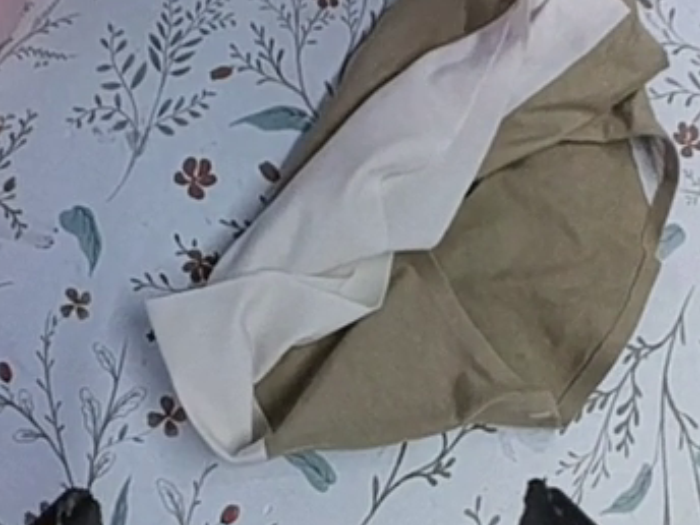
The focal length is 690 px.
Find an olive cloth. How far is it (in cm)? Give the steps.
Position in the image: (446, 271)
Endpoints: (318, 120), (615, 358)
Apparent span = sqrt((615 - 318)^2 + (358 - 120)^2) = 381 px
True span ≈ 15.1 cm
Distance from the camera = focal length * true span / apparent span = 690 * 15.1 / 381 = 27.3 cm
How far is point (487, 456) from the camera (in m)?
0.239
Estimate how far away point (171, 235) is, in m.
0.262
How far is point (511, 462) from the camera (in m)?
0.239
